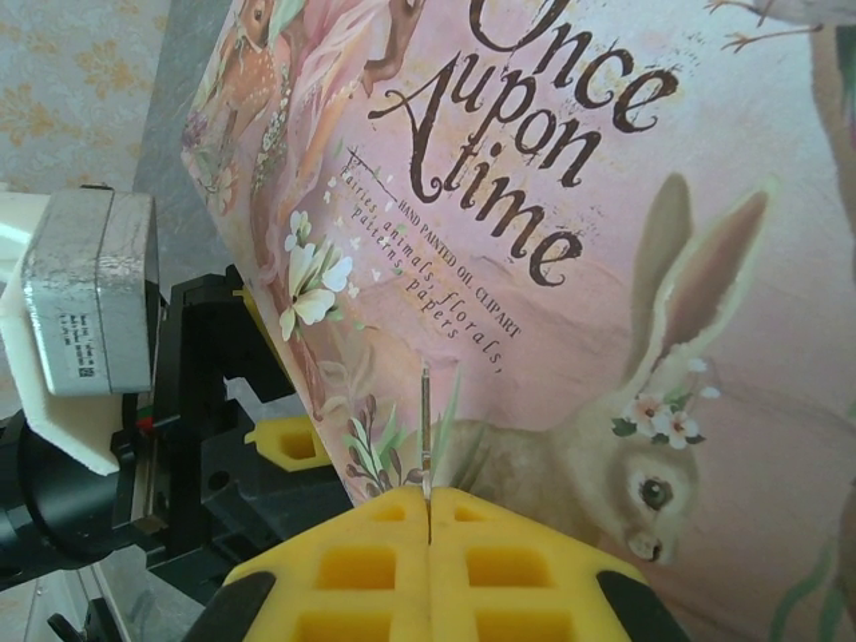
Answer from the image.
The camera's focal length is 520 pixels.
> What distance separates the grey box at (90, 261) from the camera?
Approximately 4.6 inches.
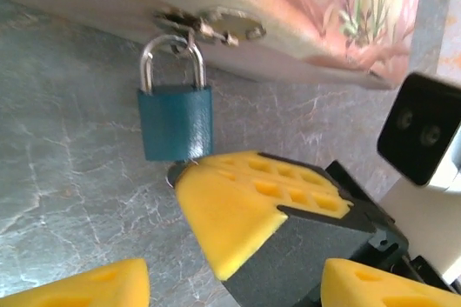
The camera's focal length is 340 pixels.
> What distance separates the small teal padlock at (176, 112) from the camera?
Approximately 4.4 inches.
